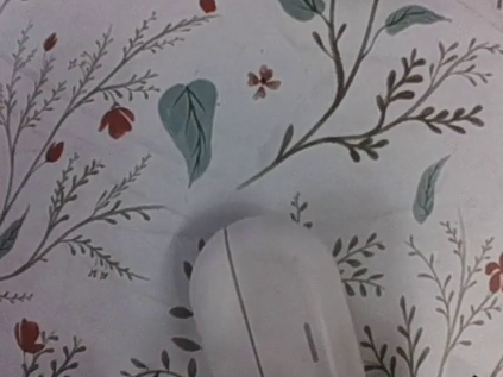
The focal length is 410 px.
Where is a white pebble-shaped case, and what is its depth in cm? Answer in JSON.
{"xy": [277, 335], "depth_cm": 9.5}
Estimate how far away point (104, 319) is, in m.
0.11
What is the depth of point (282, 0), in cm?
13.2
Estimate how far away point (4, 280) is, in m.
0.11
